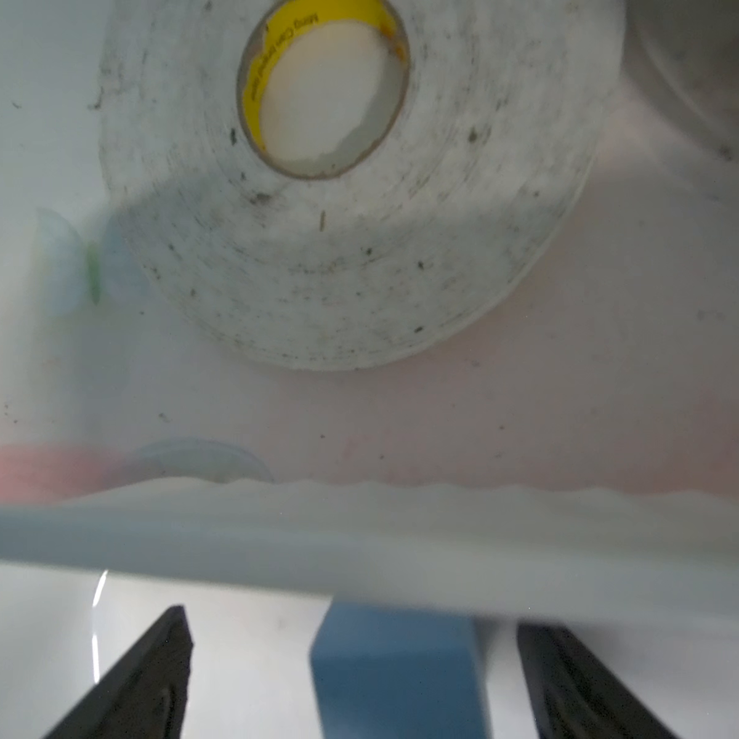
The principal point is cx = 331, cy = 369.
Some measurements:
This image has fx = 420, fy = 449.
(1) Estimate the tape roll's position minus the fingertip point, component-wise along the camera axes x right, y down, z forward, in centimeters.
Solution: [-0.1, -9.6, 0.4]
